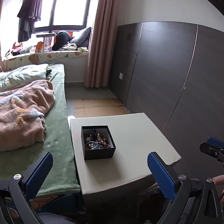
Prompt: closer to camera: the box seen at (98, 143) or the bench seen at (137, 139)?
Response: box

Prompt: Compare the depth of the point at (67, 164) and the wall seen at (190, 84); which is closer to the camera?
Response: point at (67, 164)

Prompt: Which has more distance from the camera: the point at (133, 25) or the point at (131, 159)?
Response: point at (133, 25)

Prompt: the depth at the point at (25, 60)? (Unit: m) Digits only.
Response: 1.263

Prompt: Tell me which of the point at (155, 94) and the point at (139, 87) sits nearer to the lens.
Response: point at (155, 94)

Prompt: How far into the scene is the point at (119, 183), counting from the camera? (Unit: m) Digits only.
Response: 0.300

